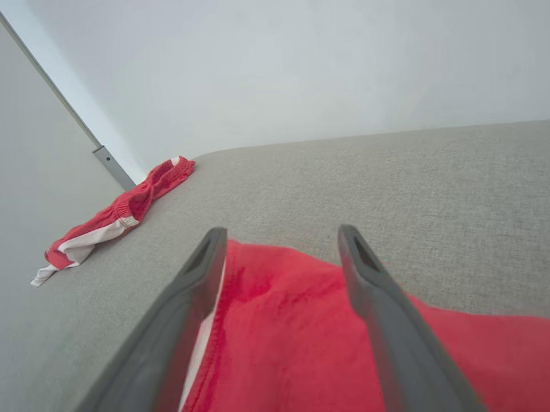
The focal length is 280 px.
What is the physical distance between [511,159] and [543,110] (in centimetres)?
25.9

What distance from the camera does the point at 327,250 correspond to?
0.208m

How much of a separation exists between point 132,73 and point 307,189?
75.6 centimetres

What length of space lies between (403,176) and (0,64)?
3.679 feet

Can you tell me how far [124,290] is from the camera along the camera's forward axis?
289mm

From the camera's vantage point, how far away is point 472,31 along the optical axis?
1.193ft

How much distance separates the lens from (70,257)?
0.381 meters

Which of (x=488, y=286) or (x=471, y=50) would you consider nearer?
(x=488, y=286)

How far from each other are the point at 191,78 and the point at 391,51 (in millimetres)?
471

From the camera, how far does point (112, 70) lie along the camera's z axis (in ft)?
2.784

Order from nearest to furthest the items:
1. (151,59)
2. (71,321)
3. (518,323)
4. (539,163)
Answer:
(518,323) < (539,163) < (71,321) < (151,59)

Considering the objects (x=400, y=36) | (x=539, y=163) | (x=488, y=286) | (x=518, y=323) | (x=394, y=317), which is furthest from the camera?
(x=400, y=36)

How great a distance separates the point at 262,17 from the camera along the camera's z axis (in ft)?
1.698

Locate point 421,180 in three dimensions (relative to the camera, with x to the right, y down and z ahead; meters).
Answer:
(0.125, -0.022, 0.231)

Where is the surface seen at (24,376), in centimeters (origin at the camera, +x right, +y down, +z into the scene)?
(-25.3, 17.2, 27.1)

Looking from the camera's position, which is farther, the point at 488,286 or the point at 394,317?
the point at 488,286

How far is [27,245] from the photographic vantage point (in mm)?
878

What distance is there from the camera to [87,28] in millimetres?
792

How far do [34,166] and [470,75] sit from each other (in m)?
1.133

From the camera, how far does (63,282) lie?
37.7cm

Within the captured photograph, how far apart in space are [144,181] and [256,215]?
30.2 centimetres

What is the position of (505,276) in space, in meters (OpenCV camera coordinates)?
(0.126, 0.038, 0.140)

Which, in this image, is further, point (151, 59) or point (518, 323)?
point (151, 59)
